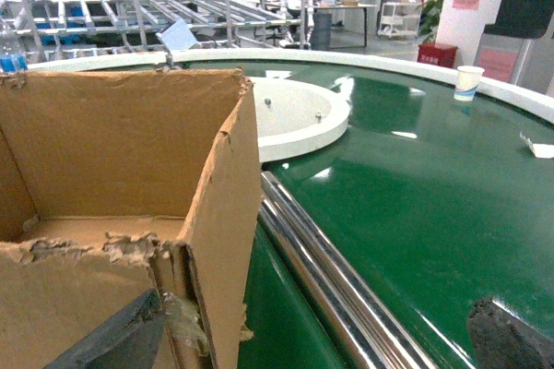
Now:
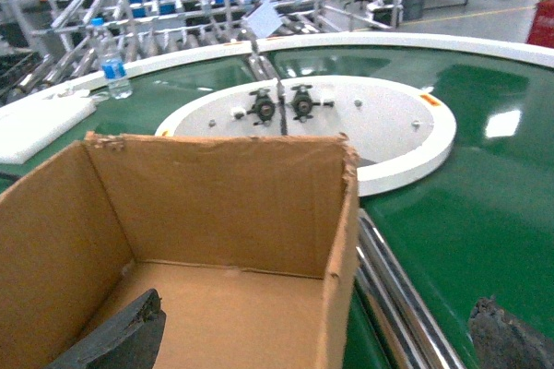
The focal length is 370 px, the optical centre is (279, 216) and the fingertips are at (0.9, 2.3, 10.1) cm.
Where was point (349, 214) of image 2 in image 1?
[242, 107]
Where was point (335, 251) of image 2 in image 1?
[226, 122]
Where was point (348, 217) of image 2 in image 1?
[241, 108]
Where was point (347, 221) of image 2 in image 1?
[240, 109]
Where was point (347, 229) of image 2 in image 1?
[239, 113]
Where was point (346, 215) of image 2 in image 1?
[238, 106]
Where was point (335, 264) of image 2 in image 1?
[226, 126]
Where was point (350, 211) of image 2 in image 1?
[244, 106]
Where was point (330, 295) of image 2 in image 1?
[218, 150]
